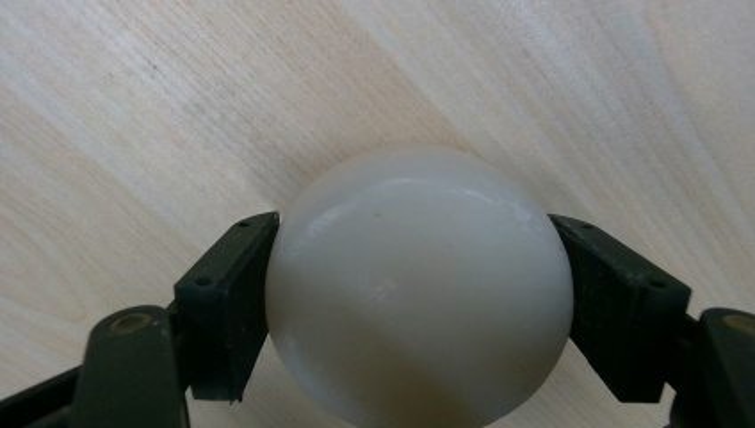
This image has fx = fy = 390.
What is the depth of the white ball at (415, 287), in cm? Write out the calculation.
Real size ≈ 6.2 cm
Edge pixels: (267, 287), (570, 287)
Size in the image = 570 - 267 = 303 px
Distance = focal length × real size / size in the image = 390 × 6.2 / 303 = 8.0 cm
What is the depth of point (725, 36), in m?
0.102
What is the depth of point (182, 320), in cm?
6.6
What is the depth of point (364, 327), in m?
0.077
